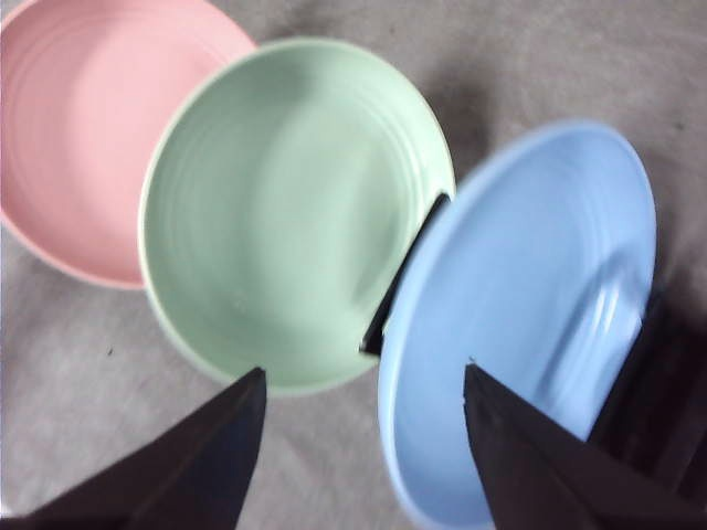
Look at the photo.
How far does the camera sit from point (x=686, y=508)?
Close to 6.6 cm.
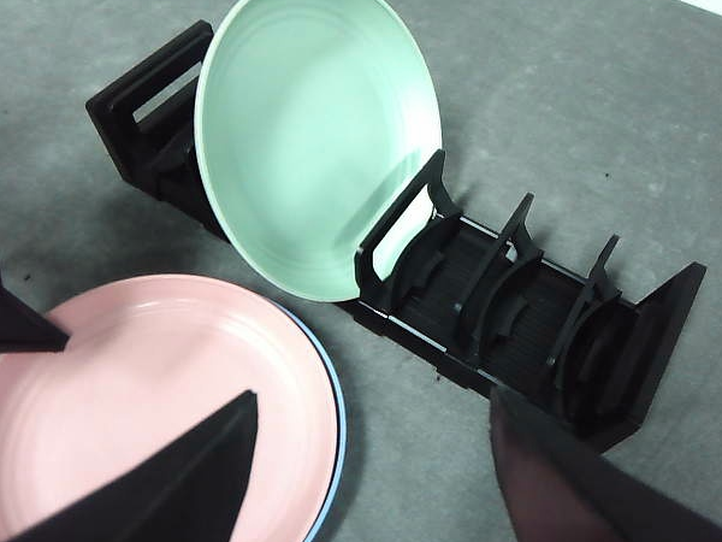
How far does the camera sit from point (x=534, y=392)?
Close to 33.8 cm.
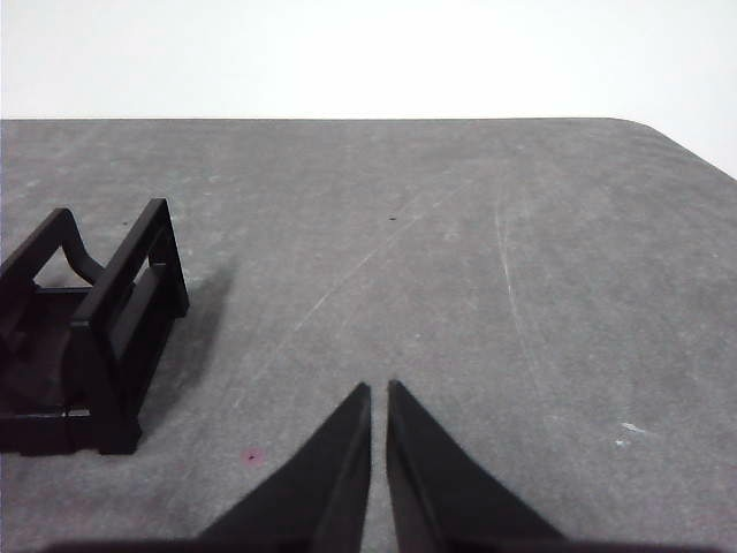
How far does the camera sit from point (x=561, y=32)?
Close to 62.9 cm.
